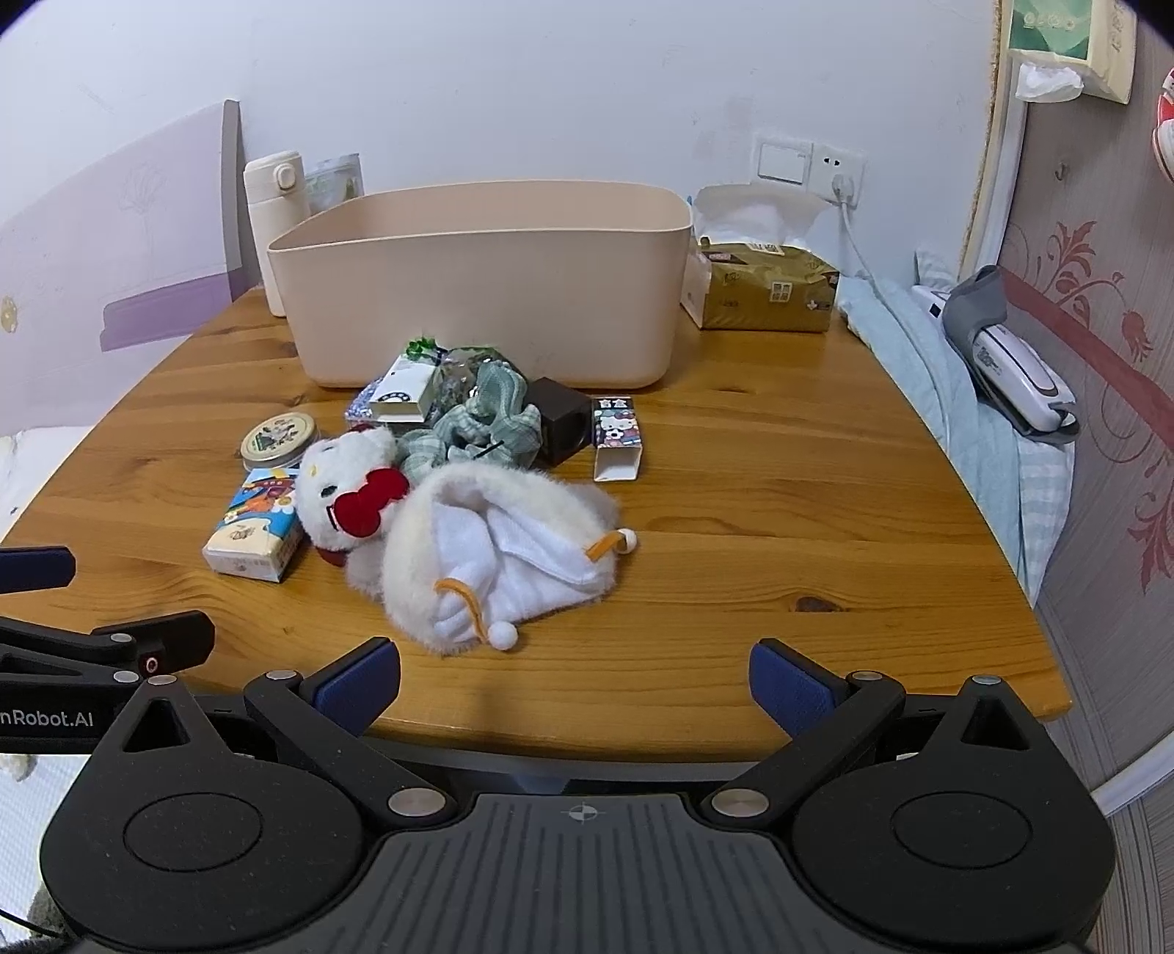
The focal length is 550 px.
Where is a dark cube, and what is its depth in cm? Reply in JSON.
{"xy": [562, 429], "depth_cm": 29.8}
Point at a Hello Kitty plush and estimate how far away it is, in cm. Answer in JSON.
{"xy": [344, 489], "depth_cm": 22.4}
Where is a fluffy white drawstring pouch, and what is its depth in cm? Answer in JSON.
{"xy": [506, 550], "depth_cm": 22.1}
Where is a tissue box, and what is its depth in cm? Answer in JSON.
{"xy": [762, 282], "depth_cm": 41.4}
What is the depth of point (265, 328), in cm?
47.5
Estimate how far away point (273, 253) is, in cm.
28.4
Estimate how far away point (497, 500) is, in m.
0.224
